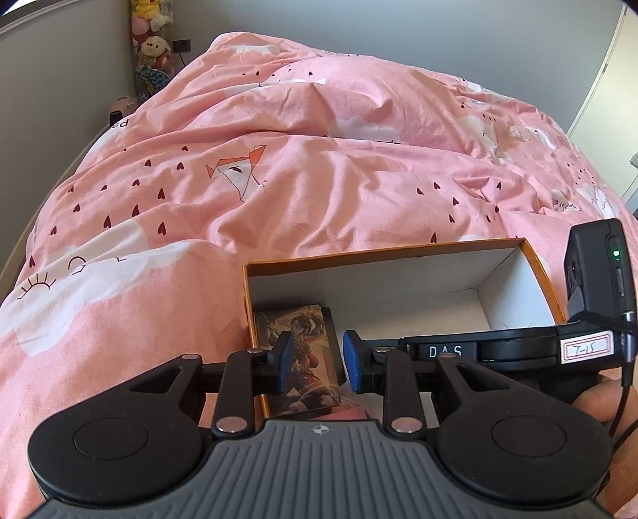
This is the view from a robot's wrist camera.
the spot at pixel (400, 309) depth value (m)	0.332
the spot at pixel (274, 76) depth (m)	0.629
real distance the spot at pixel (191, 305) to the spot at pixel (244, 422) (m)	0.177
real distance the spot at pixel (274, 76) to the spot at pixel (528, 407) (m)	0.788
